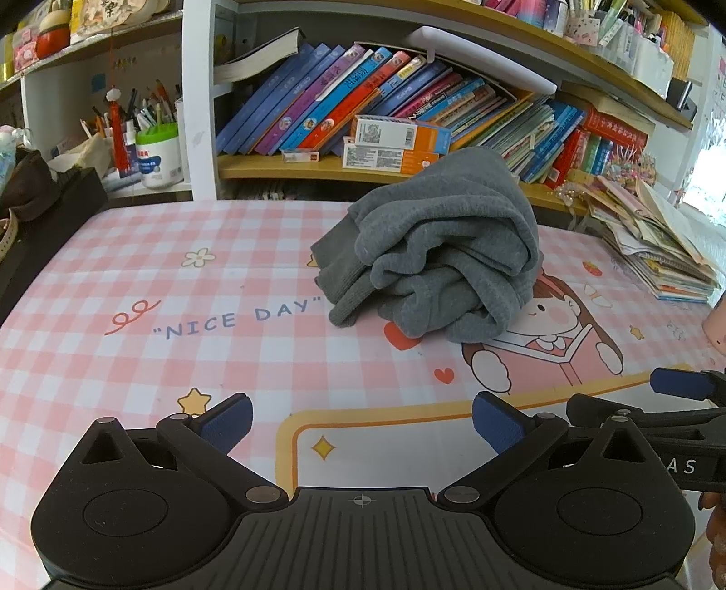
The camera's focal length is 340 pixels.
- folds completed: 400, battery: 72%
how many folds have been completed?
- 400 folds
- Checking: how far is the pink checked tablecloth at (182, 282) from the pen jar at (157, 154)?
- 296 millimetres
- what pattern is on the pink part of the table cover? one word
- checked
- Can you tell how far the pen jar at (157, 154) is from the camera?
- 427 millimetres
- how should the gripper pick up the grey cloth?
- pinch a raised fold near the top and lift it slowly so it doesn't drag.
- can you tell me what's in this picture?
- a black robot gripper faces a crumpled grey cloth on a desk with a pink and white cartoon cover, with shelves of books and stationery behind it.
- How much distance separates the camera from the pink checked tablecloth at (182, 282)?
- 305 millimetres
- Q: distance between the point at (604, 331) and the point at (108, 285)?
- 561 millimetres
